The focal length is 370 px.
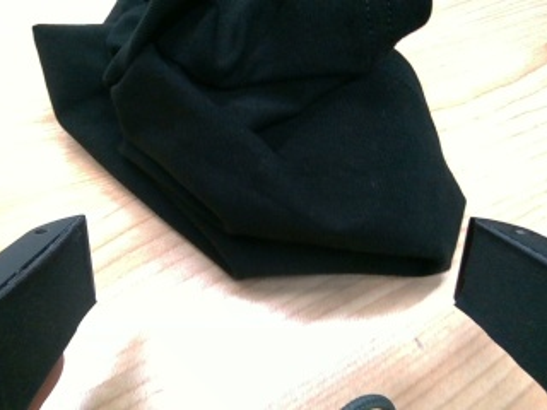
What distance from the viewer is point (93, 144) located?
0.14m

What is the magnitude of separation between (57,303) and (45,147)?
113 millimetres

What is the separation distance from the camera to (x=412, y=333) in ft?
0.39

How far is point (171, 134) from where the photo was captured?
112 mm

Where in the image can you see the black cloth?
(279, 144)

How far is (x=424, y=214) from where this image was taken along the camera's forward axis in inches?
4.68

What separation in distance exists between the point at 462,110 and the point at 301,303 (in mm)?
136

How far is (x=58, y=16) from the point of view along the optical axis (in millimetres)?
227

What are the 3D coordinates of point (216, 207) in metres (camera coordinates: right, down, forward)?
(-0.017, 0.001, 0.108)

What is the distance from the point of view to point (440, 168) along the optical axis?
5.17 inches

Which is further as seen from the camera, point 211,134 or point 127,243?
point 127,243

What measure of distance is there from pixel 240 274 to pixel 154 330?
3.1 cm

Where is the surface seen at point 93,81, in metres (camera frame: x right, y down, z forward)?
(-0.077, -0.053, 0.151)

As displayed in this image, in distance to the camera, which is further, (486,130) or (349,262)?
(486,130)

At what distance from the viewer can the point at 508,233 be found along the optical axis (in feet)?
0.27

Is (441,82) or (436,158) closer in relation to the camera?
(436,158)

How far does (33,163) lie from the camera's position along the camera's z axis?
0.490 feet

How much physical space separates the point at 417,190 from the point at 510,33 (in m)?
0.19
